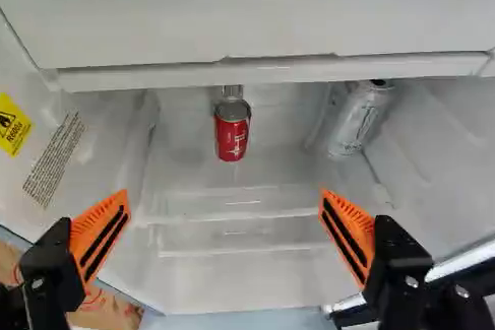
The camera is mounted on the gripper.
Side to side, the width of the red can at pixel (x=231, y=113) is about 4.9 cm.
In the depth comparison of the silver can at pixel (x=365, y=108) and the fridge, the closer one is the fridge.
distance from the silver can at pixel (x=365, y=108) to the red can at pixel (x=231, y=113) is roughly 18.4 cm
